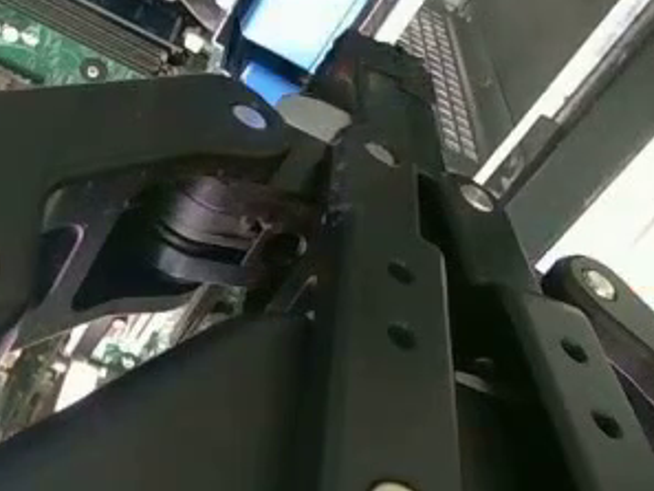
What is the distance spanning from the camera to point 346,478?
0.07 metres

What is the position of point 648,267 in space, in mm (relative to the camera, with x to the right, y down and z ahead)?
(166, 11, 458)

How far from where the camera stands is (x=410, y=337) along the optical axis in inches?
3.32

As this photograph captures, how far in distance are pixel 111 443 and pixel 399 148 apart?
2.73 inches

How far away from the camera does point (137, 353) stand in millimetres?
476

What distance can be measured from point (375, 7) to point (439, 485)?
159 mm

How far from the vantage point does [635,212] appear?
43.7cm

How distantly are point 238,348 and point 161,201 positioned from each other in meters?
0.03

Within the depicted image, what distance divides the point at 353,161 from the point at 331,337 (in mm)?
36

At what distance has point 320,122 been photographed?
0.12m

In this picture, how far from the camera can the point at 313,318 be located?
3.46 inches

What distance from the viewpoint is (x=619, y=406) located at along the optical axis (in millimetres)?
91

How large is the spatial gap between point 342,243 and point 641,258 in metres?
0.40

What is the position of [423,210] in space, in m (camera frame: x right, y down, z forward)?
(0.014, -0.005, 0.126)

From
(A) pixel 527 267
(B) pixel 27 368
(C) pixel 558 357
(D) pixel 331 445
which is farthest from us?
(B) pixel 27 368

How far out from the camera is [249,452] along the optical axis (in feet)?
0.24

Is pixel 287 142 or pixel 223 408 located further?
pixel 287 142

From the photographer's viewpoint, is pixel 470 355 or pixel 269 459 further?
pixel 470 355

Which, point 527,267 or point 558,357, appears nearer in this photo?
point 558,357

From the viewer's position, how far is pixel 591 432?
0.277ft

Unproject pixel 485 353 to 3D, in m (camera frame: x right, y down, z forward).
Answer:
(0.019, 0.013, 0.106)

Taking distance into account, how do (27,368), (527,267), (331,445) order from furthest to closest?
(27,368) > (527,267) > (331,445)

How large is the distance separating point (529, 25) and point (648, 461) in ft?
0.76
